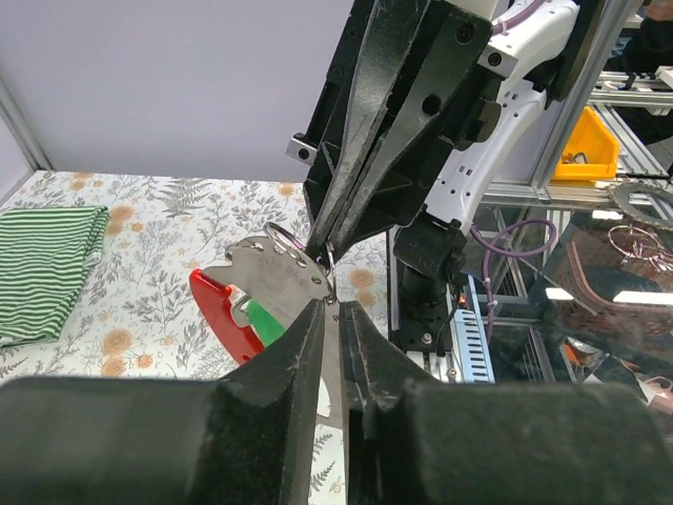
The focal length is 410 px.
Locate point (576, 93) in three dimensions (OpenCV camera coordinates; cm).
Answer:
(39.6, -27.5, 67.3)

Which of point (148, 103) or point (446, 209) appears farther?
point (148, 103)

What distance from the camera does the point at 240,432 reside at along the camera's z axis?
0.044 metres

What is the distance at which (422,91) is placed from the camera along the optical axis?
165 millimetres

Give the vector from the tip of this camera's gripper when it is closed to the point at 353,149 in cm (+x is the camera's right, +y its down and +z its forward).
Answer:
(0.9, -6.0, 0.9)

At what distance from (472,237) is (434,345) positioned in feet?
0.820

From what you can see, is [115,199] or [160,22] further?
[115,199]

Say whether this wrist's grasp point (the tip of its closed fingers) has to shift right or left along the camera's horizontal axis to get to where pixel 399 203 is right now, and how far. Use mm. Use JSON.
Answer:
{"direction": "right", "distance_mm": 34}

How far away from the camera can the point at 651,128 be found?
48.53 inches

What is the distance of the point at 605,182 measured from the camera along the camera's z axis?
2.699 ft

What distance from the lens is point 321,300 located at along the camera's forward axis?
149 mm

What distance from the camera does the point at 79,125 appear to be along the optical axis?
31.46 inches

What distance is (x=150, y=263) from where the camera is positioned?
0.646 m

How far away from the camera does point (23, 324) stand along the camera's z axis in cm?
54.5

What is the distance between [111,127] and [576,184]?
93.4 cm

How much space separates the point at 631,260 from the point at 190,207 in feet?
2.517

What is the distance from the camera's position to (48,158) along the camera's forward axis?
0.854 meters

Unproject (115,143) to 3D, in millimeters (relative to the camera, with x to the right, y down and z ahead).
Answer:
(-454, -233, 822)

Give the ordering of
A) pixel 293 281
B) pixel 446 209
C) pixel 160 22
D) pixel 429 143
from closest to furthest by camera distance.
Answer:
1. pixel 293 281
2. pixel 429 143
3. pixel 446 209
4. pixel 160 22

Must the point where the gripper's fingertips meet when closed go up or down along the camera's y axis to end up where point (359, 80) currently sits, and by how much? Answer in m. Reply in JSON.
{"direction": "up", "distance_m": 0.091}

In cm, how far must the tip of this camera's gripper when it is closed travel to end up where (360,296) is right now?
46.3

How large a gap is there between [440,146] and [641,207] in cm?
78.3

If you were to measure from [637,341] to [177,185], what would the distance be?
807 mm

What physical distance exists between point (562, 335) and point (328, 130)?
515 millimetres

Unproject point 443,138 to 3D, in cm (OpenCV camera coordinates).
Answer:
(5.0, -5.8, 19.6)

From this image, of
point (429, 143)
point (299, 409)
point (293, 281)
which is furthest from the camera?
point (429, 143)

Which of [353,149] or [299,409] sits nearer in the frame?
[299,409]
